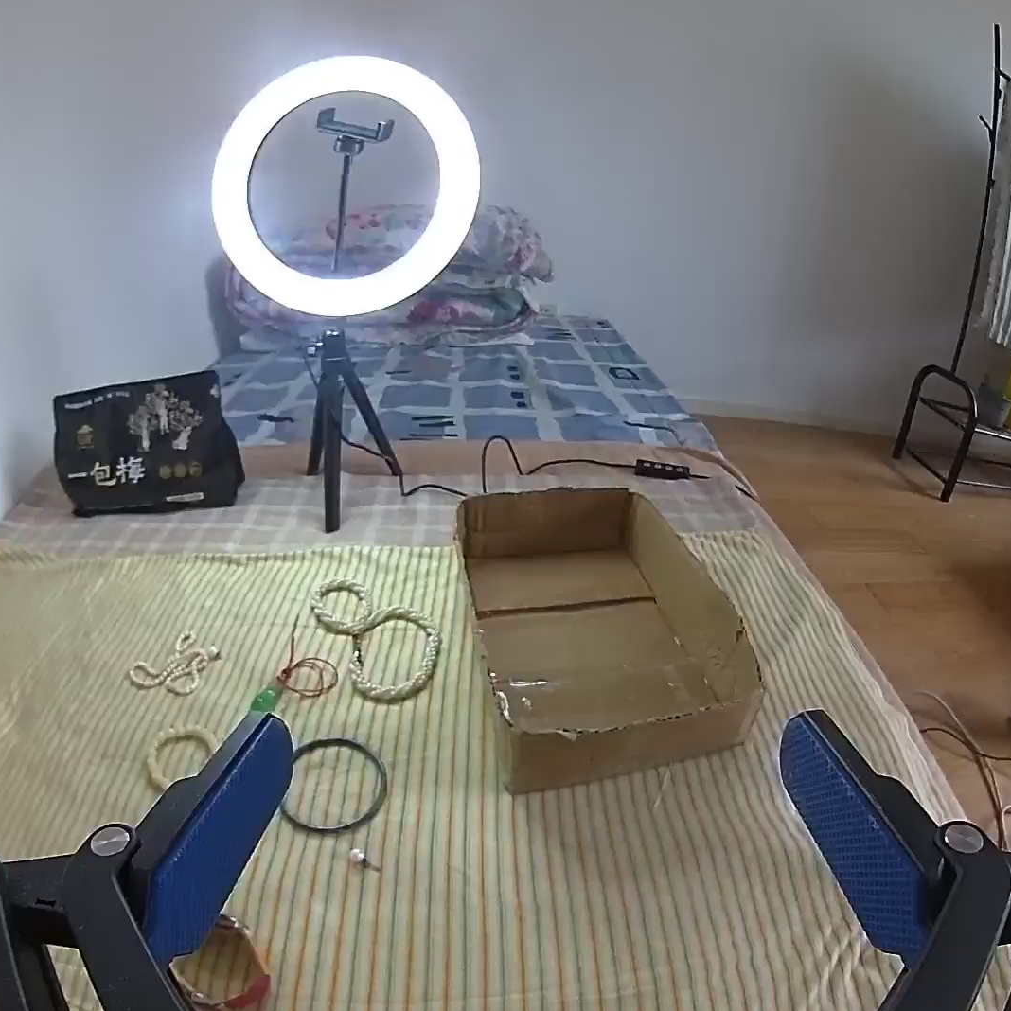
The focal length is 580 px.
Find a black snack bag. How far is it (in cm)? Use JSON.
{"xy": [156, 444], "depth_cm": 54.4}
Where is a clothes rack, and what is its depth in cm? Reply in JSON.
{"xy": [955, 414], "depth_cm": 156.6}
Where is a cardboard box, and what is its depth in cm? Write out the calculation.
Position in the image: (619, 658)
Edge pixels: (482, 648), (730, 601)
Size in the image = sqrt((730 - 482)**2 + (648 - 601)**2) = 252 px
Real size ~ 18.4 cm
Depth = focal length * real size / size in the image = 580 * 18.4 / 252 = 42.3 cm
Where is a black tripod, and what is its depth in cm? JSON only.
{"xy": [335, 376], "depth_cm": 55.5}
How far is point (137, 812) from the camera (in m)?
0.276
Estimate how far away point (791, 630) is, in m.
0.463
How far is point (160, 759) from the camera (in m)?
0.312
